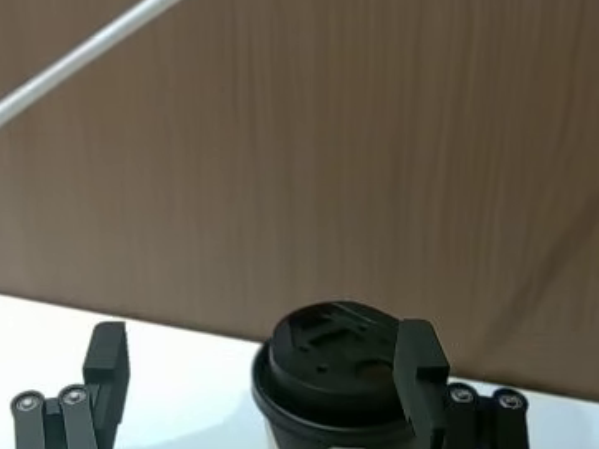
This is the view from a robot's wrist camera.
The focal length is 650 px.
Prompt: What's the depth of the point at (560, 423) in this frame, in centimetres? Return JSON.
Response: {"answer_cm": 43.3}

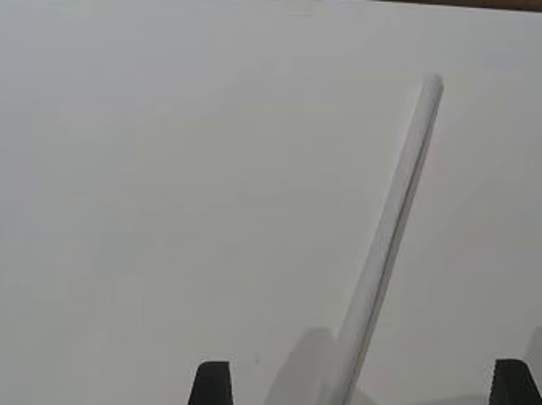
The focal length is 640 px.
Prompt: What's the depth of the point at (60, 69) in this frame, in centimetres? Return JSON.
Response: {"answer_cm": 33.5}

